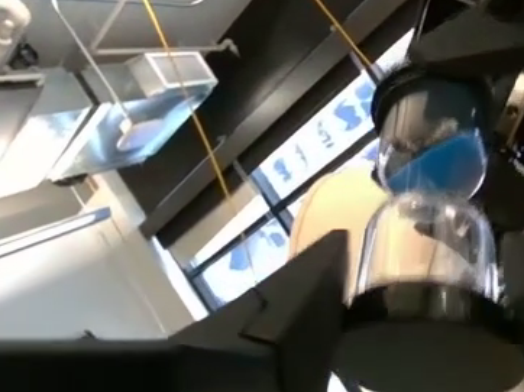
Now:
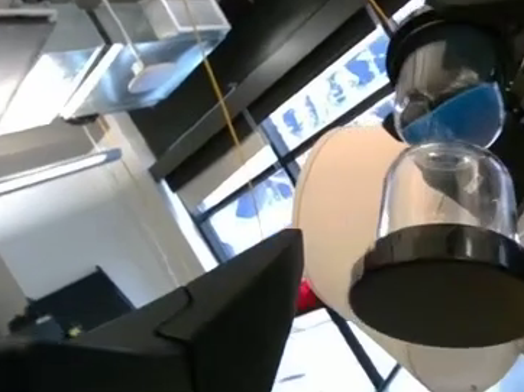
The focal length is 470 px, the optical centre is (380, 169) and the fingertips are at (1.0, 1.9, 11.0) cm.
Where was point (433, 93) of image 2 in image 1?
[415, 142]
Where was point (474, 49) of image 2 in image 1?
[454, 100]
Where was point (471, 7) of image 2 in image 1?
[449, 62]
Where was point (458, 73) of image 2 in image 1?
[438, 123]
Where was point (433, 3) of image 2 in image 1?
[413, 57]
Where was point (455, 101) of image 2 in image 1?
[436, 152]
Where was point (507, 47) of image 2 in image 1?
[486, 95]
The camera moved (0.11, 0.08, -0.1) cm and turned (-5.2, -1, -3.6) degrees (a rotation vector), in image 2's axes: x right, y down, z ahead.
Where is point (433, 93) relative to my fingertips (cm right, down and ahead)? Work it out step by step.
In image 1: (415, 142)
Lens distortion: small
Without the rotation = (415, 142) rotated by (5.2, 1, 3.6) degrees = (427, 101)
Disparity in y = 101 − 93 = 8 px, too small to triangulate
Depth ≈ 14.7 cm
Right of the camera = (x − centre x) × depth ÷ focal length = (433 − 380) × 14.7 ÷ 470 = 1.7 cm
Down from the camera = (y − centre y) × depth ÷ focal length = (93 − 169) × 14.7 ÷ 470 = -2.4 cm
Offset = (right, down, depth) − fingertips = (1.7, -2.4, 14.7) − (1.0, 1.9, 11.0) = (0.7, -4.3, 3.7) cm
Would the fingertips close on that exact spot? no
